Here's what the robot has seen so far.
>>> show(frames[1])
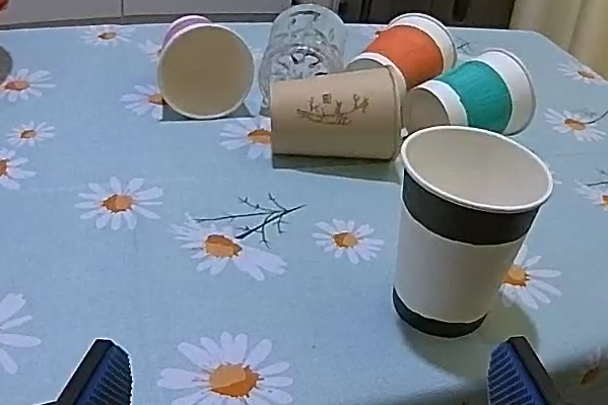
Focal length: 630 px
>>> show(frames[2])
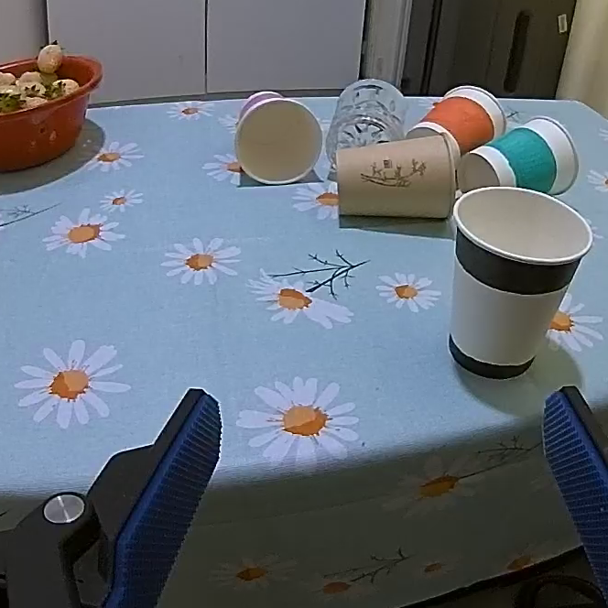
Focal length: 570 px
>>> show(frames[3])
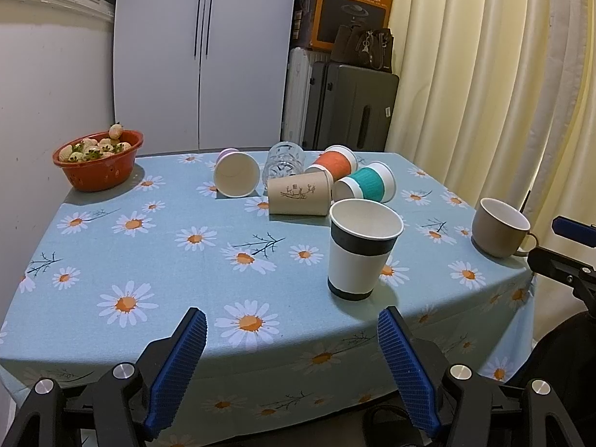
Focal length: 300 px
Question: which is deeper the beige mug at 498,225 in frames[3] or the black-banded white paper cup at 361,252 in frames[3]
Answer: beige mug

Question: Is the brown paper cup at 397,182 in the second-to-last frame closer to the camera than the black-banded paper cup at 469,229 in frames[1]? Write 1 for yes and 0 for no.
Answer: 0

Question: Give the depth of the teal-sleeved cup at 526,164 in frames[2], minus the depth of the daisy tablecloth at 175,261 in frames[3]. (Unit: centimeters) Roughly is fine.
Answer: 12

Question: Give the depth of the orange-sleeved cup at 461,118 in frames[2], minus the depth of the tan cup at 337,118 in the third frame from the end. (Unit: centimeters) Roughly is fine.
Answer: 9

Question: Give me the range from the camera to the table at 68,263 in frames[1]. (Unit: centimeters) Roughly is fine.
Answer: 33

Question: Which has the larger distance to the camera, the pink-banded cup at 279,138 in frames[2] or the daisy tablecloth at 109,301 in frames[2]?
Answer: pink-banded cup

